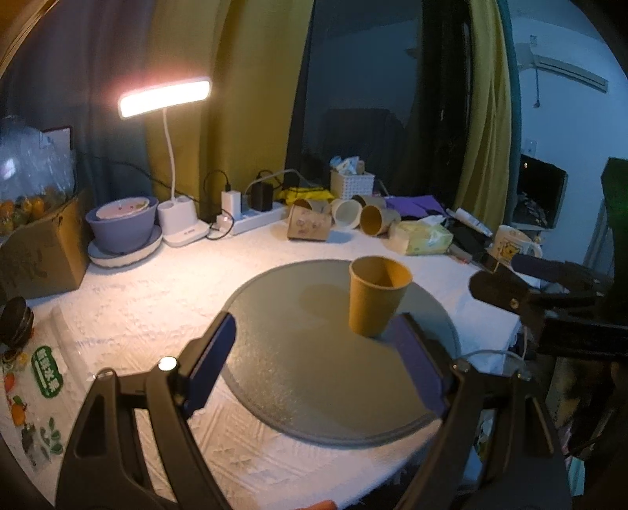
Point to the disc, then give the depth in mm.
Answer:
(314, 385), 208 mm

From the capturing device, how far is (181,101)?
11.06 inches

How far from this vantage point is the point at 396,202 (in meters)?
0.667

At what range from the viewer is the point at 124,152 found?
0.355 meters

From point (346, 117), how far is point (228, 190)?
0.486m

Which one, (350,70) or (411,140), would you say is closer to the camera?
(350,70)

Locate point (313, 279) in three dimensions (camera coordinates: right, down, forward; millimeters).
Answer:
(2, 40, 371)

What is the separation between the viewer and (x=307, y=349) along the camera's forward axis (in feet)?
0.813

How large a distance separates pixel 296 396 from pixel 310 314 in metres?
0.118

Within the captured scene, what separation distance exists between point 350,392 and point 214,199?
489mm

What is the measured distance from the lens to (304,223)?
46.9 centimetres

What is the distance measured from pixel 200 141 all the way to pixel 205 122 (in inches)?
1.77

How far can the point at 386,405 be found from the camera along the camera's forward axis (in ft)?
0.611

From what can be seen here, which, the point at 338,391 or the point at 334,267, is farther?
the point at 334,267

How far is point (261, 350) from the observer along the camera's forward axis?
0.240m

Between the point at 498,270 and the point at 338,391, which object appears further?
the point at 498,270

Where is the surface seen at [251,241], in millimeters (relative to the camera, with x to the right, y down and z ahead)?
(-125, -25, 482)

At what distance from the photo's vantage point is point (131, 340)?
21.3 cm
